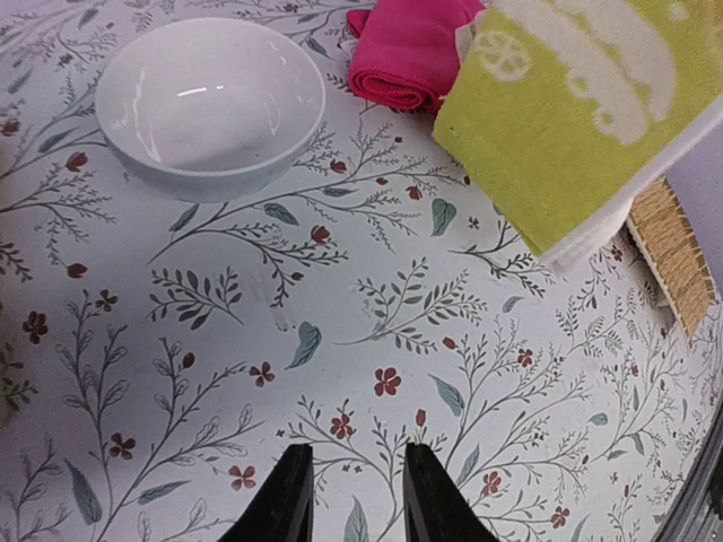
<question>please estimate depth for the spot at x=205, y=23
No need to be exact. Tell me briefly.</question>
<answer>Approximately 181 millimetres.</answer>
<question>Along the viewing direction, how far away is the spot at x=229, y=155? No need to be exact. Tell me briefly.</question>
<answer>The camera is 217 millimetres from the spot at x=229, y=155.</answer>
<question>How much is the distance from the spot at x=463, y=290 to the spot at x=297, y=92? No need to be exact. Tell me briefly.</question>
<answer>My estimate is 160 millimetres.</answer>
<question>Is the spot at x=125, y=400 or the spot at x=446, y=227 the nearer one? Tell me briefly.</question>
<answer>The spot at x=125, y=400, it seems.</answer>
<question>Tell me how far into the scene the spot at x=148, y=384 sits, measured from the camera. No need to be exact. Tell me briefly.</question>
<answer>I'd say 166 millimetres.</answer>
<question>the depth at the spot at x=463, y=290? No need to be exact. Tell me briefly.</question>
<answer>Maybe 245 millimetres.</answer>
<question>How far away does the spot at x=297, y=92 sit from the point where this was shot? No need to be exact. Tell me briefly.</question>
<answer>196 millimetres, roughly.</answer>
